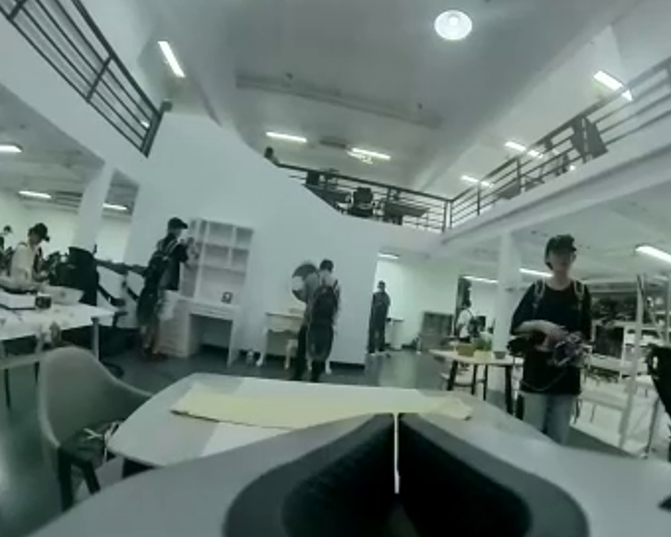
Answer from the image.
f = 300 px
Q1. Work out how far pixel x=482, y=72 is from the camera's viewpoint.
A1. 183.8 in

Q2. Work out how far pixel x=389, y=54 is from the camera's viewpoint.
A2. 200.1 in

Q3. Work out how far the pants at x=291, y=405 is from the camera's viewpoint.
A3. 36.7 in

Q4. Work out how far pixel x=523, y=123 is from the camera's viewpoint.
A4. 214.2 in

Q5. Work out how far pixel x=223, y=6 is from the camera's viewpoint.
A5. 180.0 in

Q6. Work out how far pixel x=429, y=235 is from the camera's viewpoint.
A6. 247.5 in

